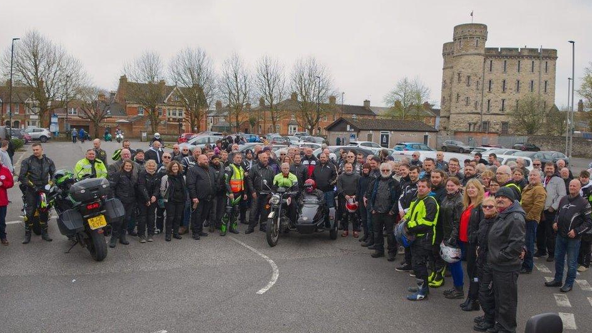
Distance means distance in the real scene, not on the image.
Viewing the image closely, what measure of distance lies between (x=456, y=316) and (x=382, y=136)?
43142 millimetres

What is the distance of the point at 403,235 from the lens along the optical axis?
6.69 meters

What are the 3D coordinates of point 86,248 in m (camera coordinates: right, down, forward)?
(-3.87, 1.50, 8.28)

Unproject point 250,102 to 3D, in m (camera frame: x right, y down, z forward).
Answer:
(-5.55, -7.76, 54.82)

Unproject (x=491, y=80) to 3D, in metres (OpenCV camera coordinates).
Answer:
(33.34, -14.67, 76.40)

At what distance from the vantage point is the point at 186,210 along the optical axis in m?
9.84

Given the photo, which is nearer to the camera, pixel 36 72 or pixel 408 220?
pixel 408 220

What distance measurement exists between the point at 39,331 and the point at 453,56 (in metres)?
82.4

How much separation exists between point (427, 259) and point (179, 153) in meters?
8.35

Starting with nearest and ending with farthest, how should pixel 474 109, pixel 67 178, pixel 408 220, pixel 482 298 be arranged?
pixel 482 298 < pixel 408 220 < pixel 67 178 < pixel 474 109

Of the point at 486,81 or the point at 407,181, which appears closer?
the point at 407,181

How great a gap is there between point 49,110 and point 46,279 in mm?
56282

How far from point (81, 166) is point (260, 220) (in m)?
3.96

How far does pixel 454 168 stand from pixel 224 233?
16.2 ft

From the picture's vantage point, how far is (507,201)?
5107 mm

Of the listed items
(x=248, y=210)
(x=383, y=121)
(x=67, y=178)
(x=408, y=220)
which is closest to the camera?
(x=408, y=220)

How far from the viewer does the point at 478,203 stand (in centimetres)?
596

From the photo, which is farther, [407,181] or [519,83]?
[519,83]

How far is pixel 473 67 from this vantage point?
7459 centimetres

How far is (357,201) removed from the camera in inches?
378

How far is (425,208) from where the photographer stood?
6.36m

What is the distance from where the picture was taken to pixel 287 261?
792 centimetres

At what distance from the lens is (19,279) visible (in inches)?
263
